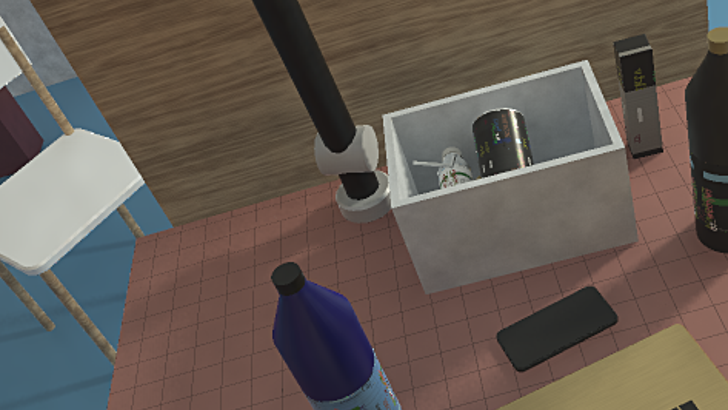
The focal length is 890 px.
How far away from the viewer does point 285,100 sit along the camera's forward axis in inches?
61.56

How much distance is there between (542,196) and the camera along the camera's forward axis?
1117mm

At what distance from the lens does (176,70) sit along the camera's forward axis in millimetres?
1508

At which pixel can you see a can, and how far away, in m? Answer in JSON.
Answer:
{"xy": [500, 142], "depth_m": 1.170}

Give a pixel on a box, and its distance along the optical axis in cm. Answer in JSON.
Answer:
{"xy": [639, 96], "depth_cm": 121.5}

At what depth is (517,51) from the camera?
1530 mm

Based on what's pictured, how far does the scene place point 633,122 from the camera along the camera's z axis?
1246mm

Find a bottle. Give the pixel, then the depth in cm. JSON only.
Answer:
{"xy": [339, 373], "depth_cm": 92.5}

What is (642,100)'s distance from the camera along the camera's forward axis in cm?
122.1

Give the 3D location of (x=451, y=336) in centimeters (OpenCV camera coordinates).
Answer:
(11.5, 17.2, 116.2)

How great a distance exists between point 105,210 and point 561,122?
1.409 metres

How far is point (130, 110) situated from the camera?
5.097ft

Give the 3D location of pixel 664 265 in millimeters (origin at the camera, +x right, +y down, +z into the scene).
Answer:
(392, 80, 1135)

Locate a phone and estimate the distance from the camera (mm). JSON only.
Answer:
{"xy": [556, 329], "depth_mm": 1108}

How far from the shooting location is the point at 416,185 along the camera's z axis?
1345 mm
